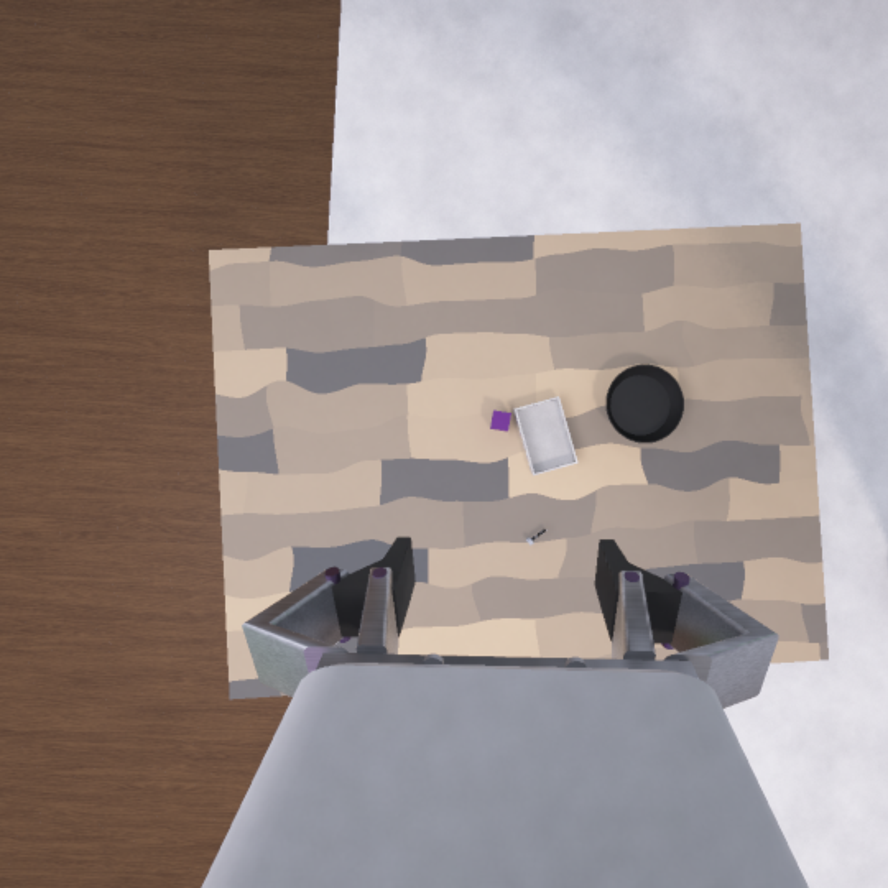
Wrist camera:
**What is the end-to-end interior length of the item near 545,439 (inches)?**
2.4 in

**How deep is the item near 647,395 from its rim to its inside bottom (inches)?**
0.5 in

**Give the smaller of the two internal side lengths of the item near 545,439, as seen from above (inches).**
1.6 in

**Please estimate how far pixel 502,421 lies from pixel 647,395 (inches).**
5.6 in

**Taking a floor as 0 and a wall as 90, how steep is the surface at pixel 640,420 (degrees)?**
0°

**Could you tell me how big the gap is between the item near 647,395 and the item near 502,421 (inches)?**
3.5 in

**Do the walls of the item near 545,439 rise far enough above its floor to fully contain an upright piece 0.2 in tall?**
yes

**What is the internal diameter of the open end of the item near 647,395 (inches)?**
2.8 in

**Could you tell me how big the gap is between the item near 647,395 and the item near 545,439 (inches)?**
1.5 in

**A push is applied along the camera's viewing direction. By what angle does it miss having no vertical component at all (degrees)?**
85°

